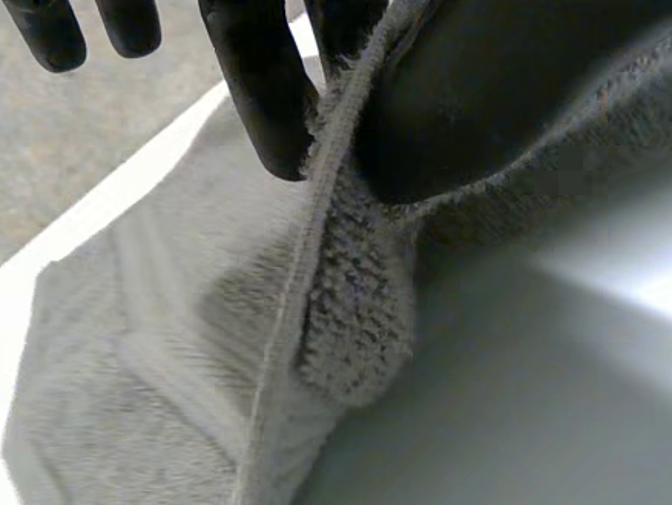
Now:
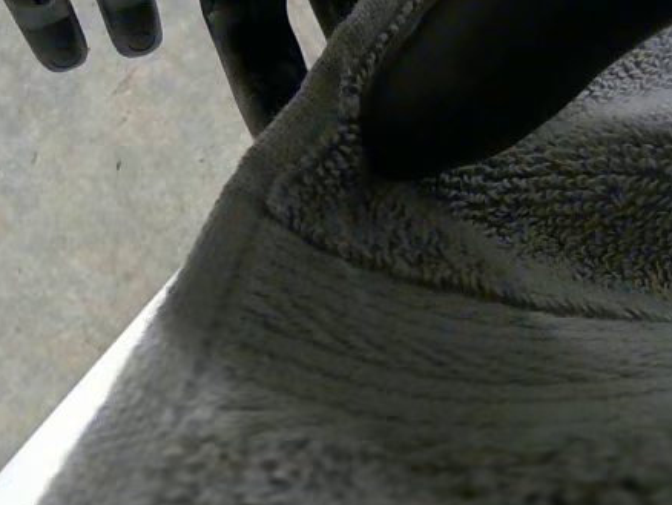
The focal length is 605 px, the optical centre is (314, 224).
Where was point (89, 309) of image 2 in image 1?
[35, 192]
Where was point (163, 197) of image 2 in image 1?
[107, 109]
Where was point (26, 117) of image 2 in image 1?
out of view
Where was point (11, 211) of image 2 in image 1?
out of view
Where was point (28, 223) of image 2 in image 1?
out of view
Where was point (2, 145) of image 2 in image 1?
out of view
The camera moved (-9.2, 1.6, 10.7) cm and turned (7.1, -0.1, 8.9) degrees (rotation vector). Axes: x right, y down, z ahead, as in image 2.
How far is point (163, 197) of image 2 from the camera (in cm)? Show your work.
Match in image 1: (107, 109)
Lens distortion: small
Corrected for the turn = (107, 109) rotated by (-7.1, 0.1, -8.9) degrees = (101, 218)
Disparity in x = 101 − 163 = -62 px
Pixels from centre = 101 − 314 = -213 px
Depth = (focal length × move right − pixels from centre × move ahead) / disparity = (605 × (-9.2) − (-213) × 10.7) / (-62) = (-5566 − (-2279.1)) / (-62) = -3286.9 / (-62) = 53.0 cm
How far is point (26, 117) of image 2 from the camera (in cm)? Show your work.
Match in image 1: out of view, so can't triangulate
Estimated depth ≈ 48.3 cm
